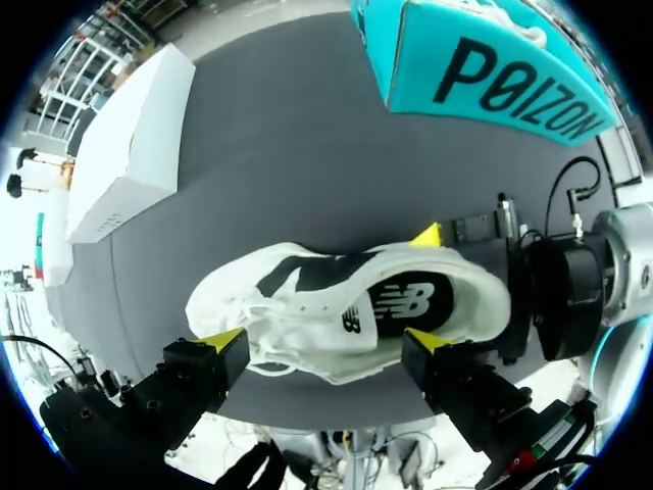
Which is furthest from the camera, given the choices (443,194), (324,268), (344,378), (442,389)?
(443,194)

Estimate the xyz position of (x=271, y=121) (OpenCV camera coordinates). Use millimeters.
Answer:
(-70, -161, 228)

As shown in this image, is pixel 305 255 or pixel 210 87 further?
pixel 210 87

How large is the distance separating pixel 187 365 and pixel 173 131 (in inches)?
13.18

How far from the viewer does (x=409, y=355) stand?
0.311ft

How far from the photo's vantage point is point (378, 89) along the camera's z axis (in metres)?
0.211

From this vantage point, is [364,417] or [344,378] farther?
[364,417]

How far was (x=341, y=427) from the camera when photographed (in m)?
0.226

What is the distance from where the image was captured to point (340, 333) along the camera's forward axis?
0.455 ft

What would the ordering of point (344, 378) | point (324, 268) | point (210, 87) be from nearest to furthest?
point (344, 378), point (324, 268), point (210, 87)

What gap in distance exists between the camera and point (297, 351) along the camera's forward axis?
13.8 cm

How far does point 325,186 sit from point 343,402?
0.261 meters

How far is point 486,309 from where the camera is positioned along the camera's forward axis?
0.115 metres

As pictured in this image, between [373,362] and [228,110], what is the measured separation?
345mm

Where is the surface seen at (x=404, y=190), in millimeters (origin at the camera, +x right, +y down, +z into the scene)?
(80, -64, 211)

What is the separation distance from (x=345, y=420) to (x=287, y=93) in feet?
1.453

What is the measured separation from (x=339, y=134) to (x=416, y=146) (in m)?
0.089

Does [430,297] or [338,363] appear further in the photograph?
[430,297]

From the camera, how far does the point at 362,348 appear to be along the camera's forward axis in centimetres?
13.6

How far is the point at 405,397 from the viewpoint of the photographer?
21.4 cm

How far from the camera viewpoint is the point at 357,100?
0.215 metres

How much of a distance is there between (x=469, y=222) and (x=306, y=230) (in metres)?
0.157

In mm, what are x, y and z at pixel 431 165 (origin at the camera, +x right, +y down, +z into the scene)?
(114, -95, 206)
